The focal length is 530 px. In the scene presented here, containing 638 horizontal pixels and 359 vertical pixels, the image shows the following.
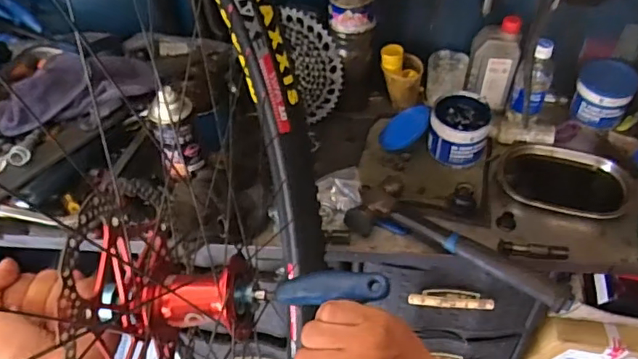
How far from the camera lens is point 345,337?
36.5cm

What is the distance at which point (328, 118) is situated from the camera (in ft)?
3.361

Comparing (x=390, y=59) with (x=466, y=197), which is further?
(x=390, y=59)

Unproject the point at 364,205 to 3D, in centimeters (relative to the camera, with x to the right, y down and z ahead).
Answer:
(7.5, 4.2, 81.9)

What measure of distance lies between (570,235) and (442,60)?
40.3 cm

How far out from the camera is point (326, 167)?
3.044ft

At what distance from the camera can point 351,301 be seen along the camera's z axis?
388 mm

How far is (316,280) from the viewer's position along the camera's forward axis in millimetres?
401

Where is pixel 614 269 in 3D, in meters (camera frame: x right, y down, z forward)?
(0.439, 0.134, 0.732)

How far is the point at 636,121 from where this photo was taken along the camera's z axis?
37.21 inches

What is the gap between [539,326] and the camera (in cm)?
104.5

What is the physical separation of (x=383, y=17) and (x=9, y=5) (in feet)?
2.188

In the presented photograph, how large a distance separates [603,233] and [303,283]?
1.935 feet

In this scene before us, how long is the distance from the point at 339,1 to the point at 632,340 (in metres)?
0.909

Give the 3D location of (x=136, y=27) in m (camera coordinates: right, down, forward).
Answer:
(-0.338, -0.281, 1.081)

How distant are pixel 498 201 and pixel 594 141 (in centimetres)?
25.2

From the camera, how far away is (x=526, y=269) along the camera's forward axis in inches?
28.08

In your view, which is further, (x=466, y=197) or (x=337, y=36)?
(x=337, y=36)

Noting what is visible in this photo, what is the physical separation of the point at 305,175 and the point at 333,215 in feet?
0.461

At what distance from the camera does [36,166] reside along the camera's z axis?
0.811m
